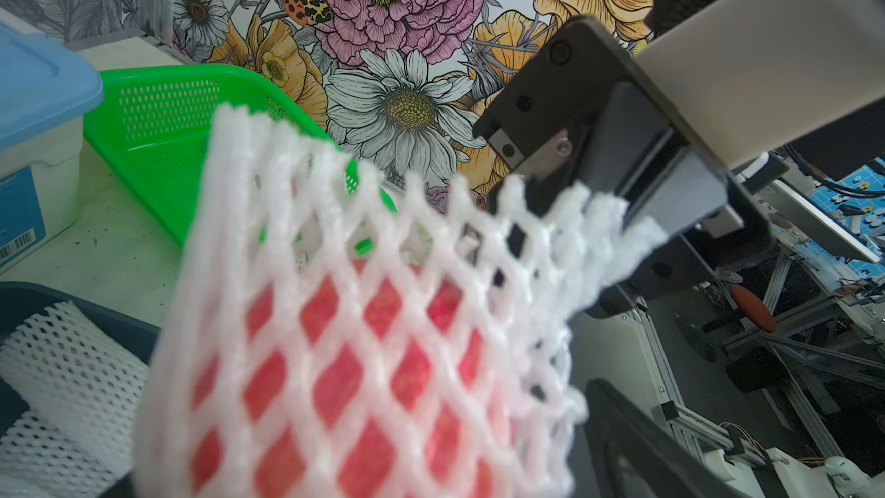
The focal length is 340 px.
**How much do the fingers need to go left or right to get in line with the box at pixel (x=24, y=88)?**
I'd say 30.7 cm to the left.

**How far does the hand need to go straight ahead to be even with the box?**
I'd say 21.1 cm.

